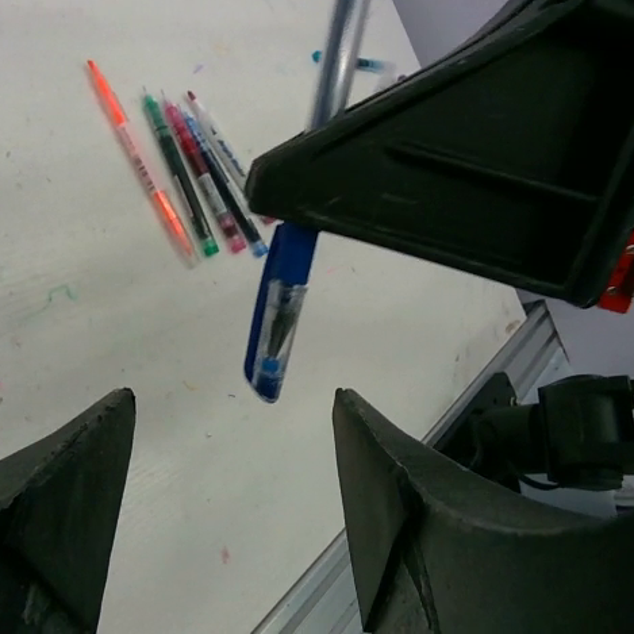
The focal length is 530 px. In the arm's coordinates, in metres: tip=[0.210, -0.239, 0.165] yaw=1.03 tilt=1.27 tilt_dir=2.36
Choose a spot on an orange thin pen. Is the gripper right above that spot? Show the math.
Orange thin pen: pixel (158, 195)
Where the gripper would land: (54, 445)
Error right in the picture ≈ 0.041 m
Error up in the picture ≈ 0.160 m
Picture right, in the arm's axes = (cos(yaw), sin(yaw)) = (cos(1.03), sin(1.03)) = (0.515, 0.857)
Picture up, in the arm's axes = (-sin(yaw), cos(yaw)) = (-0.857, 0.515)
Move = error right * picture right + error up * picture up = 0.041 * (0.515, 0.857) + 0.160 * (-0.857, 0.515) = (-0.116, 0.118) m
Target = tip + move = (0.210, -0.239) + (-0.116, 0.118) = (0.094, -0.121) m
Length of the move = sqrt((-0.116)^2 + 0.118^2) = 0.165 m
Lined up (within 0.02 m)? 0.165 >= 0.02, so no
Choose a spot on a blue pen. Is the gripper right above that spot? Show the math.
Blue pen: pixel (281, 292)
Where the gripper would land: (54, 445)
Error right in the picture ≈ -0.001 m
Error up in the picture ≈ 0.026 m
Picture right, in the arm's axes = (cos(yaw), sin(yaw)) = (cos(1.03), sin(1.03)) = (0.515, 0.857)
Picture up, in the arm's axes = (-sin(yaw), cos(yaw)) = (-0.857, 0.515)
Move = error right * picture right + error up * picture up = -0.001 * (0.515, 0.857) + 0.026 * (-0.857, 0.515) = (-0.023, 0.013) m
Target = tip + move = (0.210, -0.239) + (-0.023, 0.013) = (0.187, -0.226) m
Length of the move = sqrt((-0.023)^2 + 0.013^2) = 0.026 m
Lined up (within 0.02 m)? 0.026 >= 0.02, so no
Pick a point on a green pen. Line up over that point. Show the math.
Green pen: pixel (185, 188)
Where the gripper would land: (54, 445)
Error right in the picture ≈ 0.060 m
Error up in the picture ≈ 0.172 m
Picture right, in the arm's axes = (cos(yaw), sin(yaw)) = (cos(1.03), sin(1.03)) = (0.515, 0.857)
Picture up, in the arm's axes = (-sin(yaw), cos(yaw)) = (-0.857, 0.515)
Move = error right * picture right + error up * picture up = 0.060 * (0.515, 0.857) + 0.172 * (-0.857, 0.515) = (-0.117, 0.140) m
Target = tip + move = (0.210, -0.239) + (-0.117, 0.140) = (0.093, -0.099) m
Length of the move = sqrt((-0.117)^2 + 0.140^2) = 0.182 m
Lined up already (within 0.02 m)? 0.182 >= 0.02, so no
